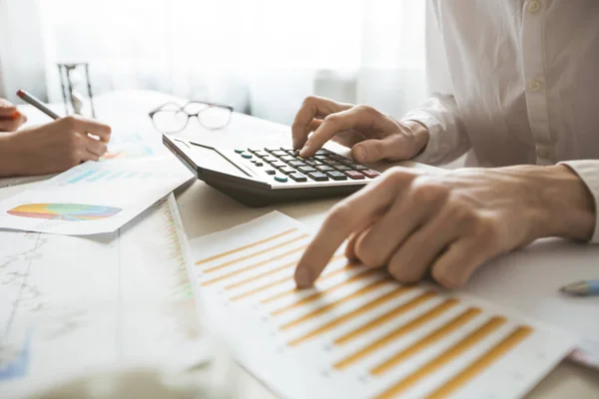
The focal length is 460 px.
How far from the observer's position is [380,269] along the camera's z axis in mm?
323

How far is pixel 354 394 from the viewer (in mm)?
203

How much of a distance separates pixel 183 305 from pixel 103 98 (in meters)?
1.29

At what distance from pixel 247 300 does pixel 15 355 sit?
0.40 feet

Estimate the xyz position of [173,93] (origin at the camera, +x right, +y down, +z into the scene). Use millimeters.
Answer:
(-436, -367, 1602)

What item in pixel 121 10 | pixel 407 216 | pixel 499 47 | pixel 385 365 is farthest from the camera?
pixel 121 10

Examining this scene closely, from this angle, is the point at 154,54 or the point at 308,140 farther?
the point at 154,54

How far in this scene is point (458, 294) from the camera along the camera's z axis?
0.29 meters

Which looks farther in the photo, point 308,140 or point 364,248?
point 308,140

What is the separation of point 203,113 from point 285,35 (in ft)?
1.69

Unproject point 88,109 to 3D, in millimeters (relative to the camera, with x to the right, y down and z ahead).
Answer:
(-529, -226, 1161)

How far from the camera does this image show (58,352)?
237 mm

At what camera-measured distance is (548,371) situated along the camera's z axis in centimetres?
22

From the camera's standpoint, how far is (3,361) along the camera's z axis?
230 mm

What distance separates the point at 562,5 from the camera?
61 centimetres

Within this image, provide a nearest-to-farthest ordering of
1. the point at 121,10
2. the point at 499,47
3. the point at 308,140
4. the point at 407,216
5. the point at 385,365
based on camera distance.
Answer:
the point at 385,365 < the point at 407,216 < the point at 308,140 < the point at 499,47 < the point at 121,10

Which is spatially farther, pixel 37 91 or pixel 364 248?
pixel 37 91

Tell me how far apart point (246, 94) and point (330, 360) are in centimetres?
152

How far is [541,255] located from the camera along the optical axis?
13.4 inches

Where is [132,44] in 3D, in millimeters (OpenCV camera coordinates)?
(-555, -515, 1538)

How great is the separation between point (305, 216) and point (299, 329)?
187 mm

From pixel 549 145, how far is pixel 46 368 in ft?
2.30

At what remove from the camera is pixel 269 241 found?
1.22ft
